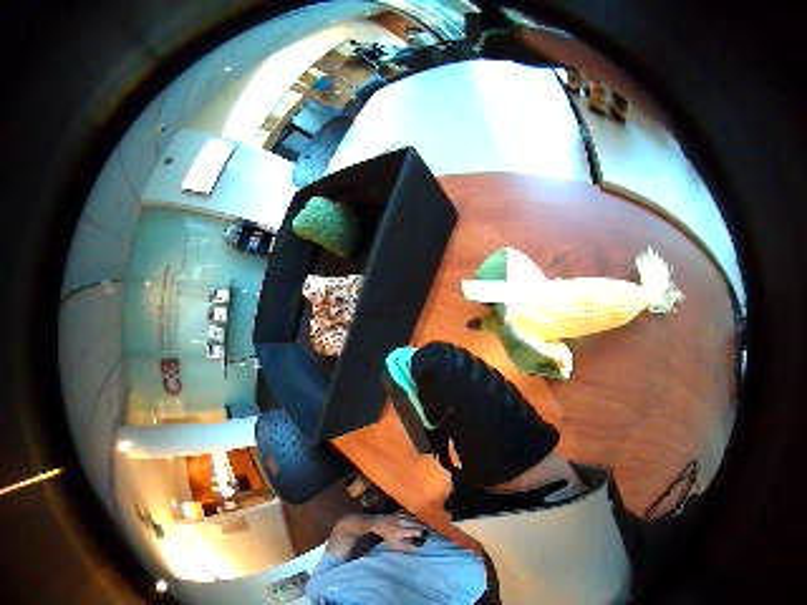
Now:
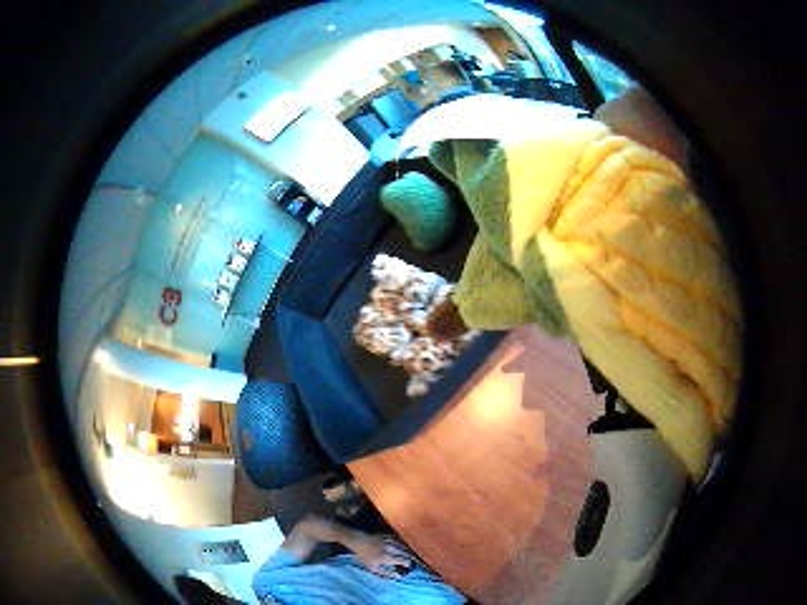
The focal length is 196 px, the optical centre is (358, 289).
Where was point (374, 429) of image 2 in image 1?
[325, 412]
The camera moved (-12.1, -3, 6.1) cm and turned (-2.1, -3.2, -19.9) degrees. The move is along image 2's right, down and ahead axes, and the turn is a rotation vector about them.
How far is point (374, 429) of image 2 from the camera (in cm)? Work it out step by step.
In image 1: (325, 412)
Lens distortion: too large to triangulate
Depth by eye ≈ 22.9 cm
